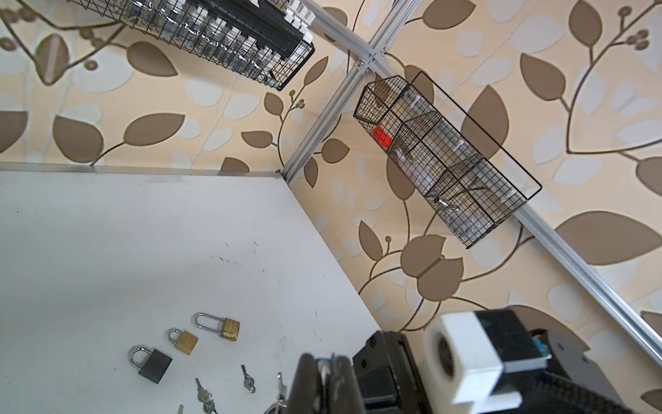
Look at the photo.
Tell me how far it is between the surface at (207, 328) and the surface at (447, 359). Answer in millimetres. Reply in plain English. The real-world distance between the surface at (207, 328) and the surface at (447, 359) is approximately 438 millimetres.
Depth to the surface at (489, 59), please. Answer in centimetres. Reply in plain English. Along the camera's viewing axis, the surface at (489, 59) is 65.8 centimetres out.
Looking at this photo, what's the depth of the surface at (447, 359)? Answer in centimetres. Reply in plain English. The camera is separated from the surface at (447, 359) by 15.6 centimetres.
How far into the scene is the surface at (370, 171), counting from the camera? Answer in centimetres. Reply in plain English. Looking through the camera, the surface at (370, 171) is about 84.2 centimetres away.
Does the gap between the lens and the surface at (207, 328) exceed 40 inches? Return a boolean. false
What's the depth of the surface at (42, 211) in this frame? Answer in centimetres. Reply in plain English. The surface at (42, 211) is at a depth of 45.3 centimetres.
